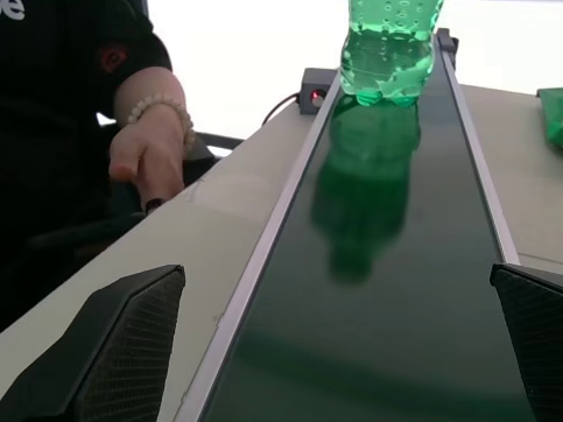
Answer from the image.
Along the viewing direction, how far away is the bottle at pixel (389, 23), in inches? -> approx. 10.7 inches
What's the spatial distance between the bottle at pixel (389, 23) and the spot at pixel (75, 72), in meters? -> approx. 0.477 meters
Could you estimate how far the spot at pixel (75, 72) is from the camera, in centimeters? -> approx. 60.9 centimeters
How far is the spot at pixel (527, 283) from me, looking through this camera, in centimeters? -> approx. 8.6 centimeters
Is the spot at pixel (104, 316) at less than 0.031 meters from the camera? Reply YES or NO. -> NO
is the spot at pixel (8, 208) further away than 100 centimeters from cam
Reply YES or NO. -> NO
